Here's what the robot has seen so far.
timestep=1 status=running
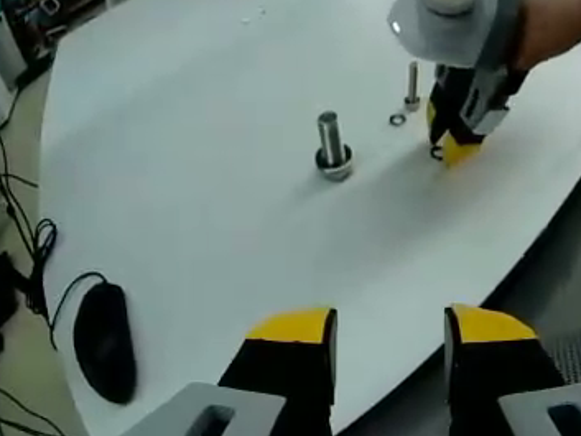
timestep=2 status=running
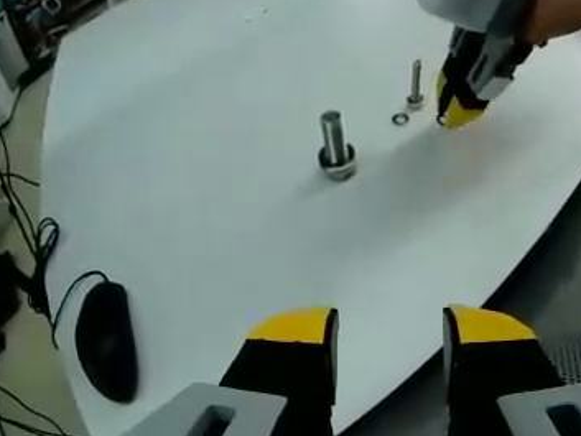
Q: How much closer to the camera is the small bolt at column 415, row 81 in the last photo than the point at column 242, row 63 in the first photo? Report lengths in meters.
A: 0.147 meters
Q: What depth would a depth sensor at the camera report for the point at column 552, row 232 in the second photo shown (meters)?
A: 0.254 meters
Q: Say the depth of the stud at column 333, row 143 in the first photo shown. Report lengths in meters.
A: 0.299 meters
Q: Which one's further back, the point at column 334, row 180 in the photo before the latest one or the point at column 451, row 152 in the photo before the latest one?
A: the point at column 334, row 180 in the photo before the latest one
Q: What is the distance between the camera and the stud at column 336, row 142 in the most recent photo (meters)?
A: 0.297 meters
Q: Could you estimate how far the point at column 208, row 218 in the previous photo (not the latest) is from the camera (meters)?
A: 0.342 meters
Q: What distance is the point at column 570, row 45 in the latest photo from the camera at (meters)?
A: 0.374 meters
